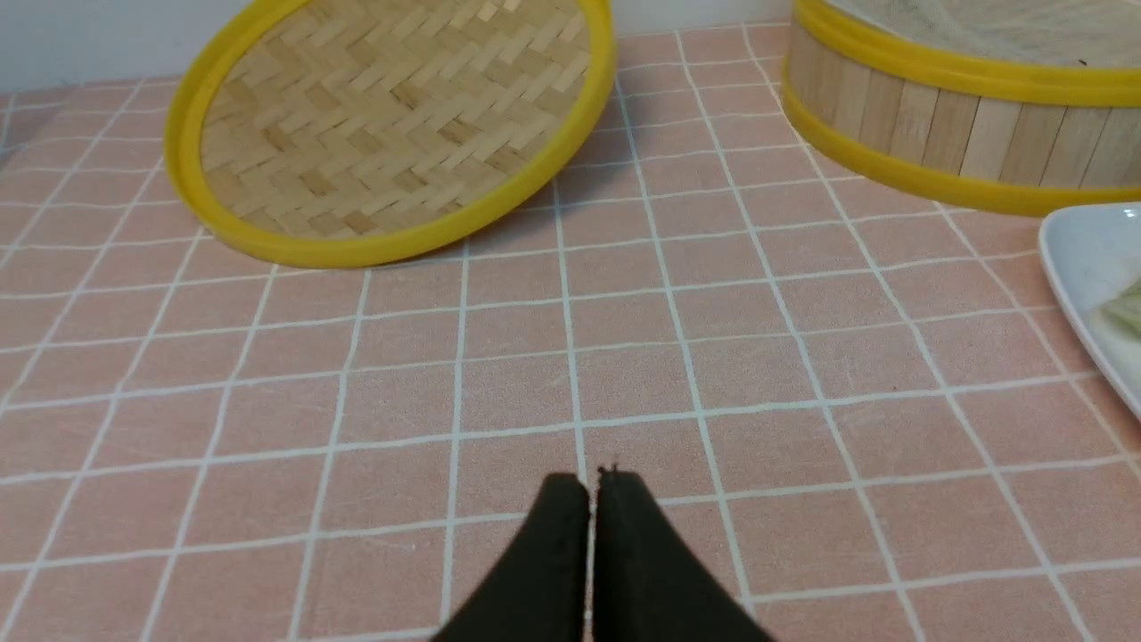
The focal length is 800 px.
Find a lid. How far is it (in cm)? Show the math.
Pixel: (392, 126)
Edges: (165, 134), (589, 134)
Size in pixels = 589 - 165 = 424 px
True size ≈ 20.3 cm
Depth = focal length × true size / size in pixels = 800 × 20.3 / 424 = 38.3 cm
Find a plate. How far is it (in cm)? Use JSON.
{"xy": [1084, 258], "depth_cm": 35.8}
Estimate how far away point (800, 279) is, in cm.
37.4
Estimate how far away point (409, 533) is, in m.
0.270
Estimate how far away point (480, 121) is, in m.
0.398
